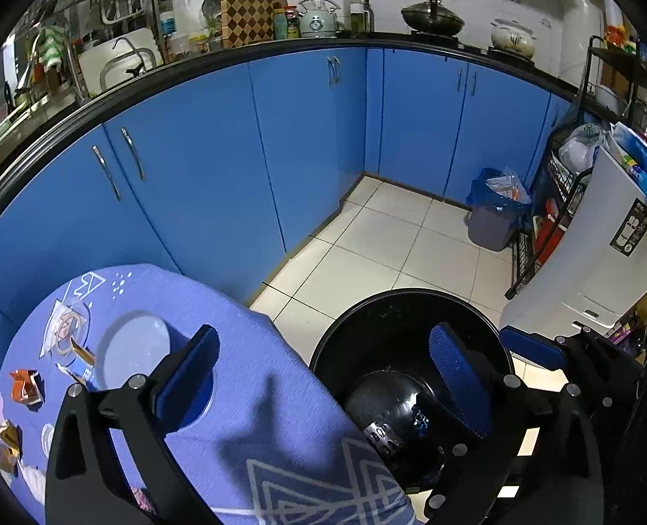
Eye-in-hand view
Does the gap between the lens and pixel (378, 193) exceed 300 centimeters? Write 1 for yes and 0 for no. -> 0
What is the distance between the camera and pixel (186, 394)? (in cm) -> 8 centimeters or so.
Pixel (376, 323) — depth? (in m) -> Roughly 0.31 meters from the viewpoint.
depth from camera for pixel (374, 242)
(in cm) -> I'd estimate 107 centimeters.
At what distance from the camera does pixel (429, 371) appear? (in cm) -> 40 centimeters from the camera.
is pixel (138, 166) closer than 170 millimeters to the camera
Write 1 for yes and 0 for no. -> 0
